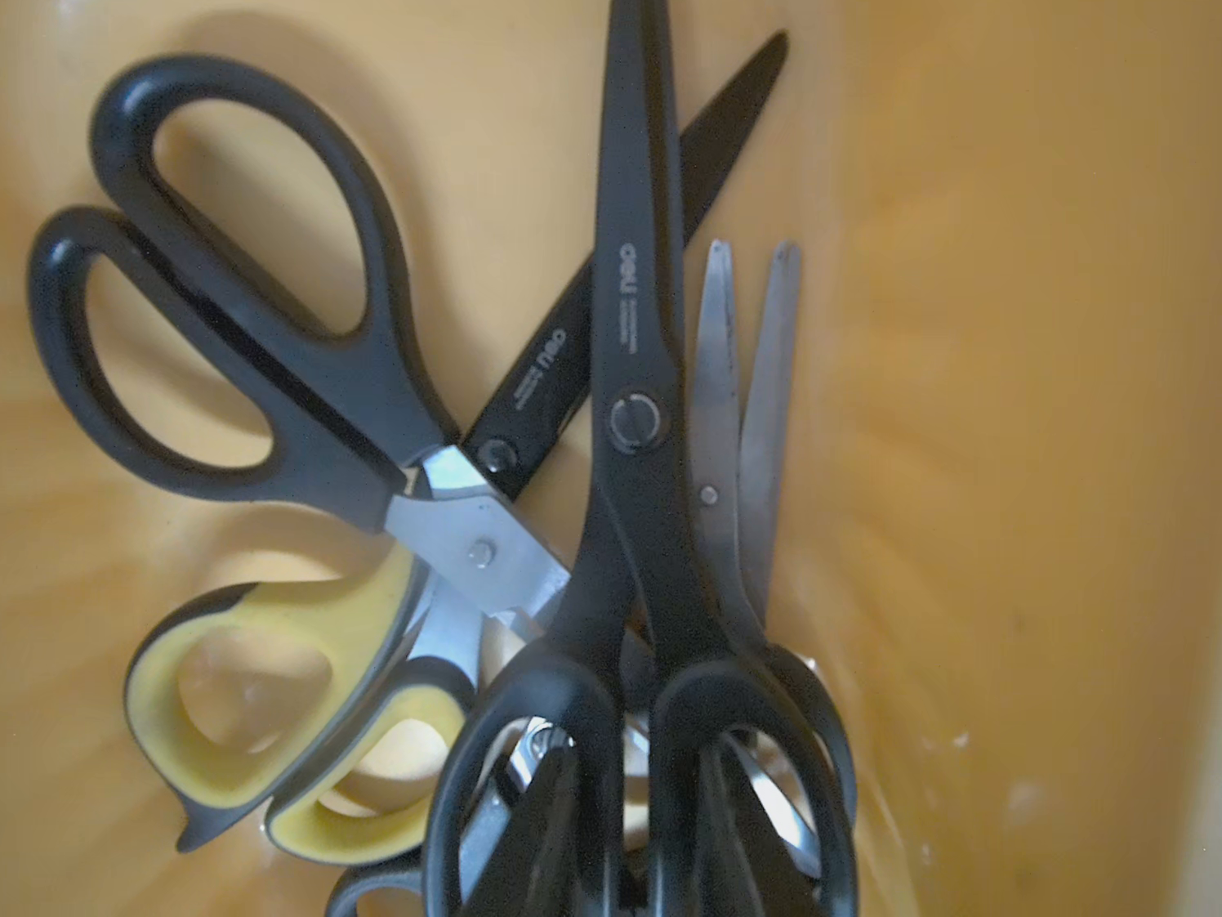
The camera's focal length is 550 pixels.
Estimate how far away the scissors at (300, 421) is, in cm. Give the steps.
Actual size ~ 13.8 cm
Endpoints: (269, 834), (324, 112)
Size in pixels = sqrt((324 - 269)**2 + (834 - 112)**2) = 724 px
Distance = focal length * actual size / size in pixels = 550 * 13.8 / 724 = 10.5 cm
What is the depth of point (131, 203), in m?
0.093
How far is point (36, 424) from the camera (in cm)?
10.4
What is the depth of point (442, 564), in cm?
10.5
